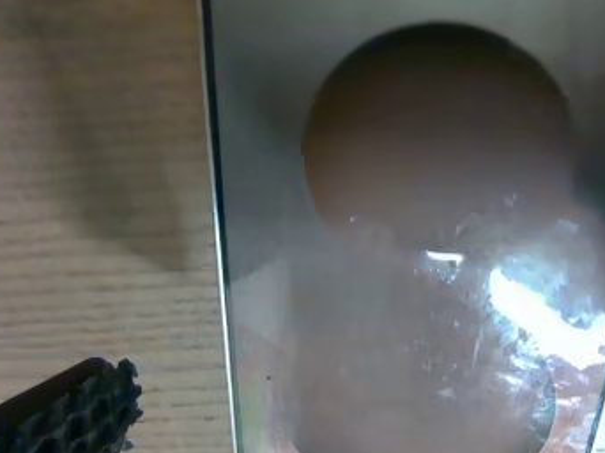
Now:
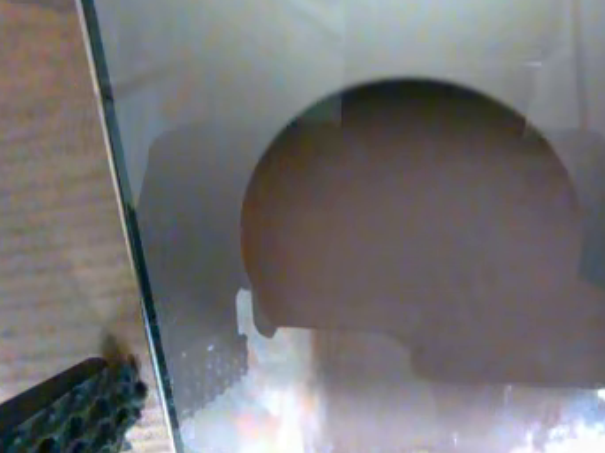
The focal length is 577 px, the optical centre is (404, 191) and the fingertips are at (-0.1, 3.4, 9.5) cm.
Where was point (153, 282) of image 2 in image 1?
[226, 200]
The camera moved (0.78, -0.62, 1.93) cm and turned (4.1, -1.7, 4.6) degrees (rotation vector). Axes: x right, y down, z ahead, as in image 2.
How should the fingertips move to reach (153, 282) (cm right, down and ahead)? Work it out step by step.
Match in image 1: (226, 200)
Lens distortion: small
Without the rotation = (226, 200) rotated by (-4.1, 1.7, -4.6) degrees = (247, 255)
Parallax in x = 247 - 153 = 94 px
Pixels from centre = 247 - 404 = -157 px
Depth = (focal length · move right - pixels from centre · move ahead) / parallax = (577 · 0.78 - (-157) · 1.93) / 94 = (450.06 - (-303.01)) / 94 = 753.07 / 94 = 8.0 cm
Right of the camera = (x - centre x) · depth / focal length = (153 - 404) · 8.0 / 577 = -3.5 cm
Down from the camera = (y - centre y) · depth / focal length = (282 - 191) · 8.0 / 577 = 1.3 cm
Offset = (right, down, depth) - fingertips = (-3.5, 1.3, 8.0) - (-0.1, 3.4, 9.5) = (-3.4, -2.1, -1.5) cm
Between the fingers? no
